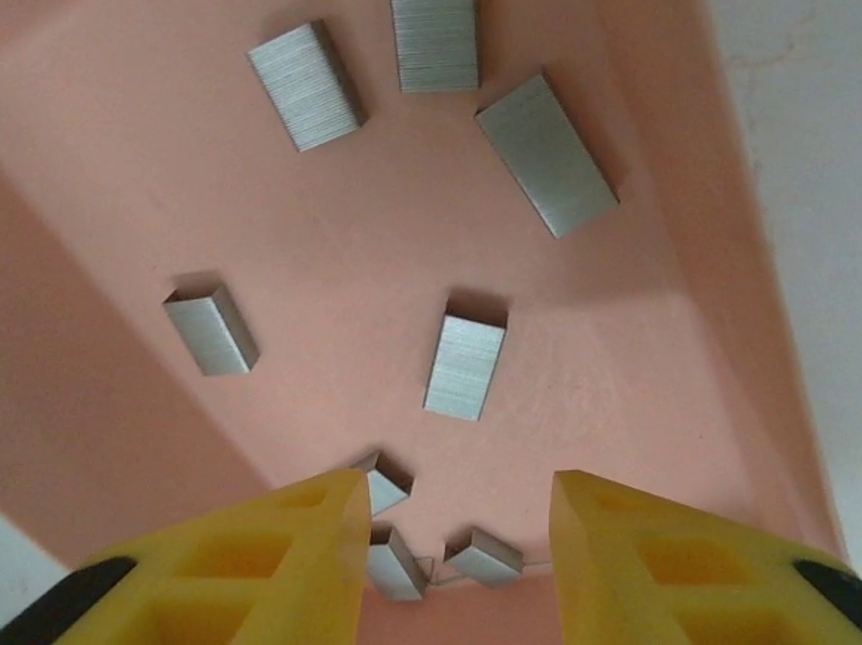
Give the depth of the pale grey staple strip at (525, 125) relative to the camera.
92 millimeters
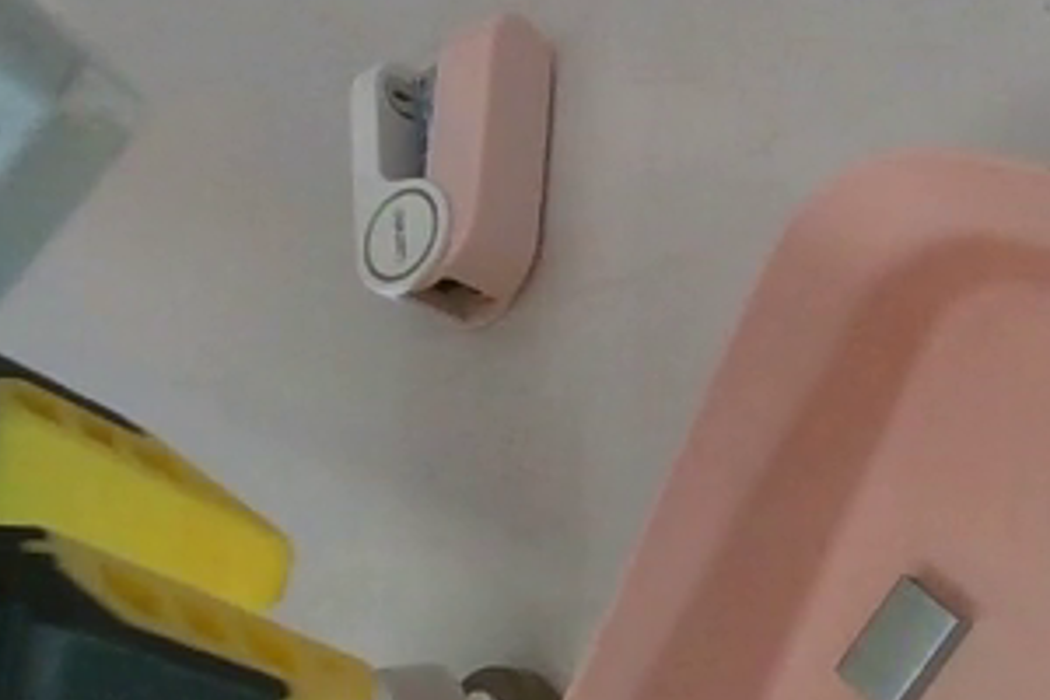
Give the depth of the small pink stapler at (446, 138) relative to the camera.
294 millimeters
